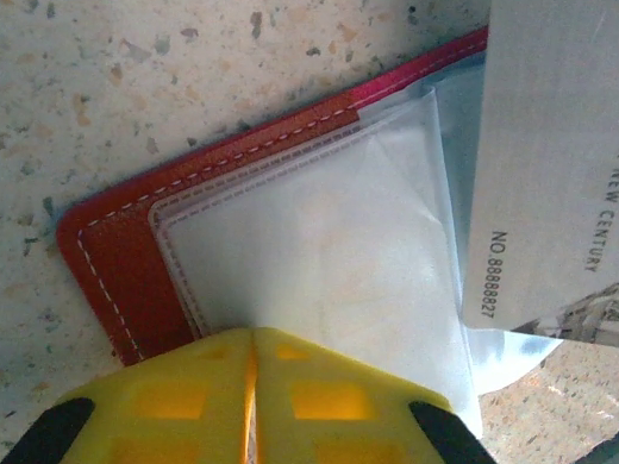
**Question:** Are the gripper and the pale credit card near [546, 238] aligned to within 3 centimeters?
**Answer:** No.

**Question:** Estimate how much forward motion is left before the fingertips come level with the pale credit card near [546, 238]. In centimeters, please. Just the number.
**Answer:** 0.7

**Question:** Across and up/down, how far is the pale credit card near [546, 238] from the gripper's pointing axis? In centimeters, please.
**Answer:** 5.7 right / 2.3 up

